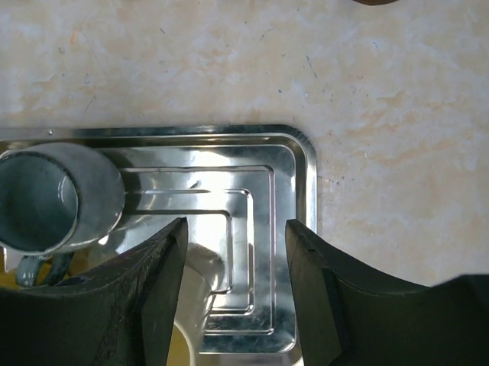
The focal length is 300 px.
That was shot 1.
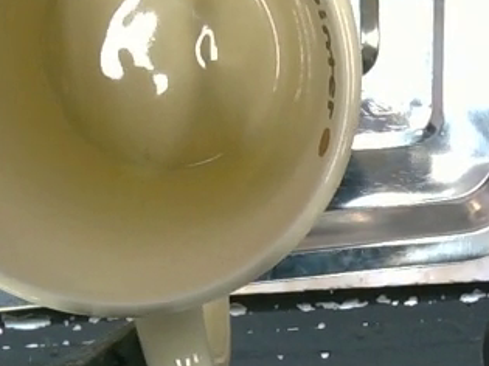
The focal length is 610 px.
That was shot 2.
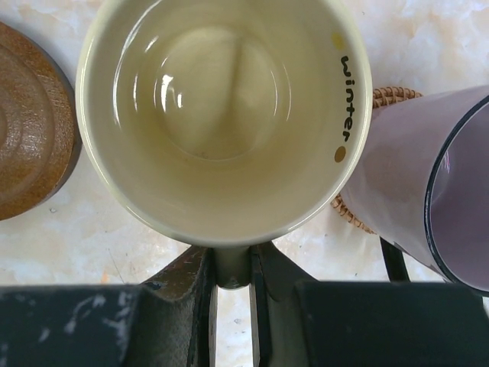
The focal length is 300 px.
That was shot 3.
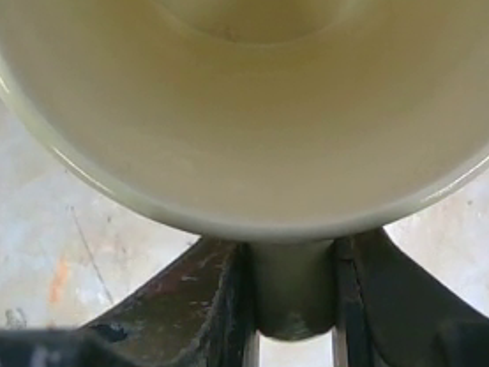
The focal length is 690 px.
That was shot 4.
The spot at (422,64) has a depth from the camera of 115 millimeters.
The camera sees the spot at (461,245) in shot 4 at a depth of 228 millimeters.
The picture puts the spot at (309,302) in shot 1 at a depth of 102 millimeters.
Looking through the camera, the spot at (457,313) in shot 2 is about 215 millimeters away.
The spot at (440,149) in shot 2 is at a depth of 201 millimeters.
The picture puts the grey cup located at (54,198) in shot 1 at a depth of 281 millimeters.
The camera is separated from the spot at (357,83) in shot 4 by 123 millimeters.
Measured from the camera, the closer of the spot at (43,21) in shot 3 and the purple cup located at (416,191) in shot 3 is the purple cup located at (416,191) in shot 3.
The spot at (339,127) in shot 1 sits 296 millimeters from the camera.
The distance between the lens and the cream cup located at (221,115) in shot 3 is 140 millimeters.
